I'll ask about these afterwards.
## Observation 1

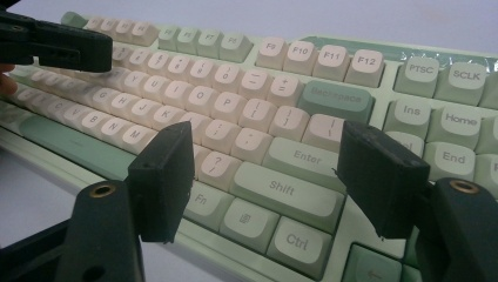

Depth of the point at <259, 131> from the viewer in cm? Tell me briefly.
About 13 cm from the camera.
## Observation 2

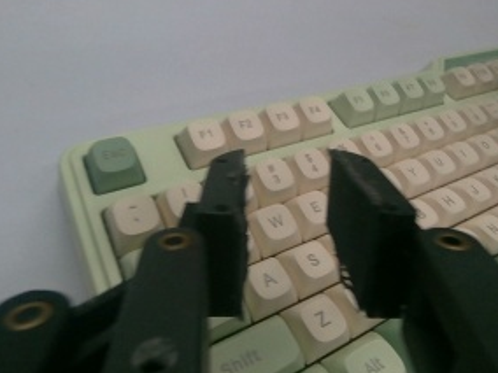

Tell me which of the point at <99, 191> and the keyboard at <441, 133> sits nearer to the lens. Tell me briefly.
The point at <99, 191> is closest.
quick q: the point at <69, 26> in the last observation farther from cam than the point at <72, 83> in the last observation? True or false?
true
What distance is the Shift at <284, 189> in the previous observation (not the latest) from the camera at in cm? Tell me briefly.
Roughly 11 cm.
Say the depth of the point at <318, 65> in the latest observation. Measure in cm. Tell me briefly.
The point at <318, 65> in the latest observation sits about 28 cm away.
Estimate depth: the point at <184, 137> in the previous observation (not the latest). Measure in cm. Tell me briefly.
Close to 9 cm.
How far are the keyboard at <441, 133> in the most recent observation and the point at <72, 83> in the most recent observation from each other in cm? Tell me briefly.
It's about 20 cm.
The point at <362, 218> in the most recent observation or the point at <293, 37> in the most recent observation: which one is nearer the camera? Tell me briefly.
Closer: the point at <362, 218> in the most recent observation
